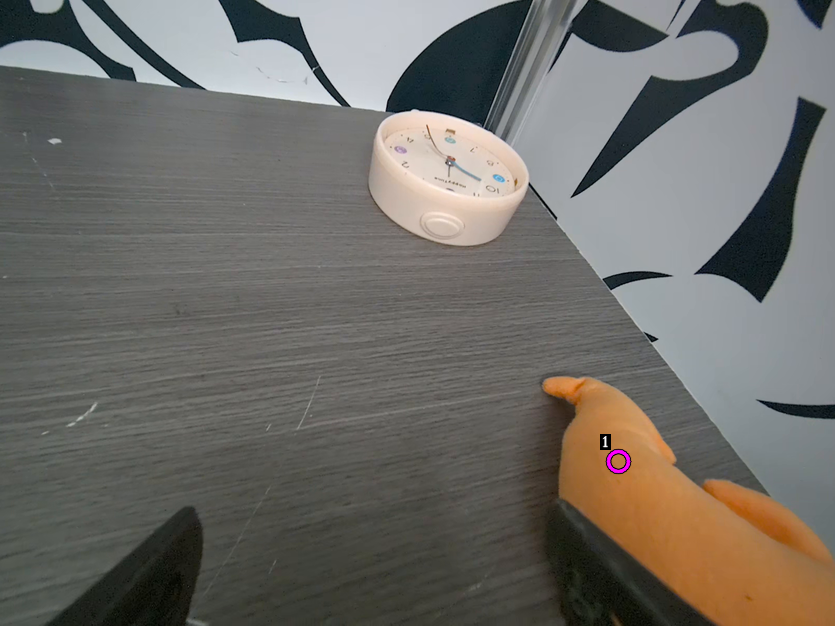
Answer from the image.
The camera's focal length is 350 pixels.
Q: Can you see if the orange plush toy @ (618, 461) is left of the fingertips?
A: No
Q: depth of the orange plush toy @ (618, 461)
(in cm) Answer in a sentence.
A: The distance between the lens and the orange plush toy @ (618, 461) is 12.9 cm.
